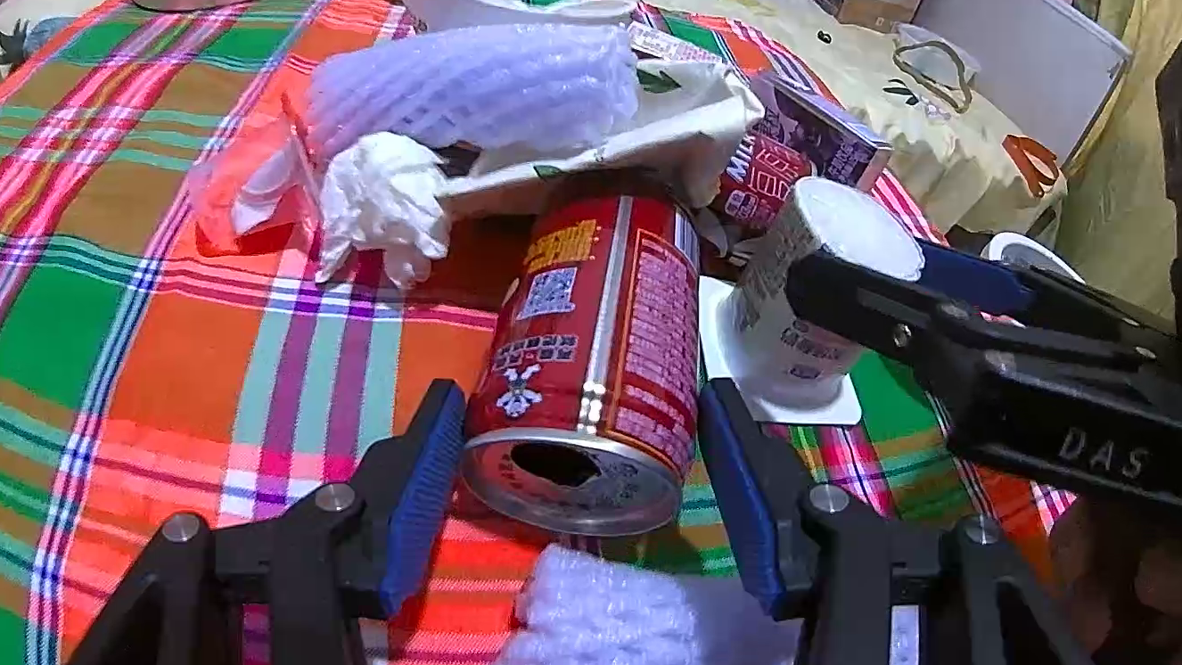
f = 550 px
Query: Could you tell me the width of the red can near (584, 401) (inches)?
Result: About 1.8 in across.
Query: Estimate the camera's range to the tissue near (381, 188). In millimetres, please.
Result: Its depth is about 144 mm.
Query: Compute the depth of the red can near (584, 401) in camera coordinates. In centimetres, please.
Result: It's about 9.8 cm away.
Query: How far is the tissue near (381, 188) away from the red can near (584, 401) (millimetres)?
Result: Close to 84 mm.
